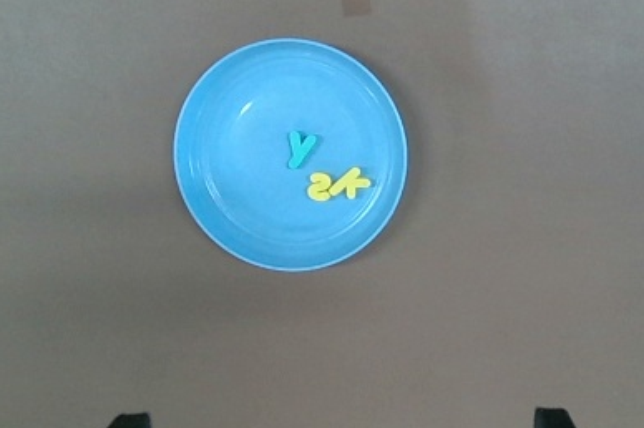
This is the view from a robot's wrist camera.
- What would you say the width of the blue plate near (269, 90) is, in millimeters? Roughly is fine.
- 195 mm
